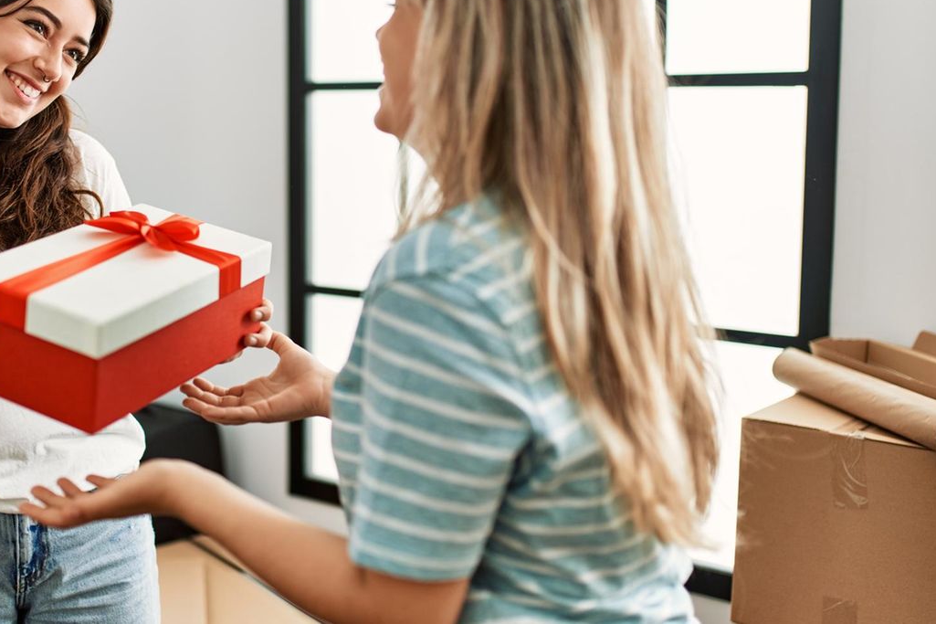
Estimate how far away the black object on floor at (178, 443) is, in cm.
238.5
